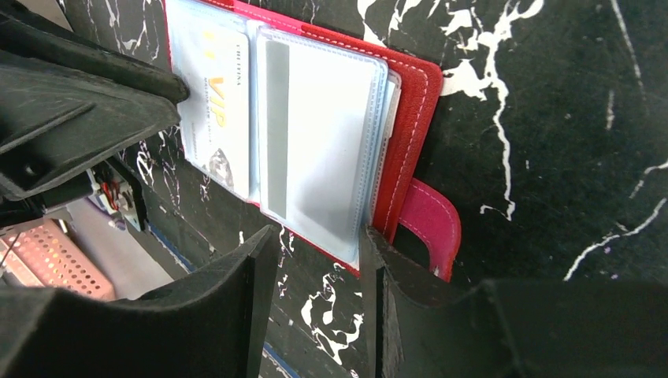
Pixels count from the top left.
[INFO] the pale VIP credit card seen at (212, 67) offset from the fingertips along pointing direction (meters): 0.070
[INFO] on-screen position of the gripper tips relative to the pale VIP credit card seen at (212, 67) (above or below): below
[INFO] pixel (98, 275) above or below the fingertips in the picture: below
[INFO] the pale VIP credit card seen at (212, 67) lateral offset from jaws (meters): left: 0.050
